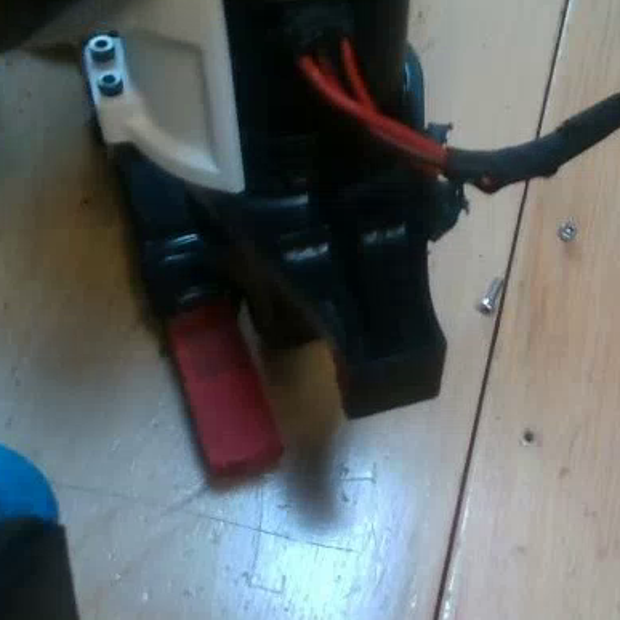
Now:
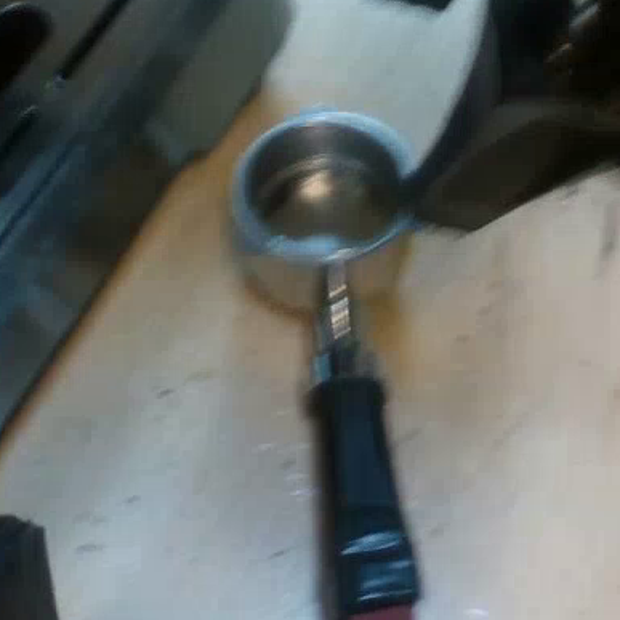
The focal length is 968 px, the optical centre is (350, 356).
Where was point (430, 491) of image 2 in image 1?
hidden
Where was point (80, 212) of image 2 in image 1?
out of view
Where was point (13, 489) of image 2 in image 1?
out of view
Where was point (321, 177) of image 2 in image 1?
out of view
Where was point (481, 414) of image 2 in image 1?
hidden
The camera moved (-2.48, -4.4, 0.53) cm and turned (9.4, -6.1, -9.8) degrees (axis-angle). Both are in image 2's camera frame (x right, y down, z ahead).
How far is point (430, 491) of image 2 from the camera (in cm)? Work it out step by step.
Same point in image 1: hidden, so can't triangulate
Estimated depth ≈ 31.5 cm
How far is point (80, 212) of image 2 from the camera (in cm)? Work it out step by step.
Same point in image 1: out of view, so can't triangulate
Estimated depth ≈ 29.2 cm
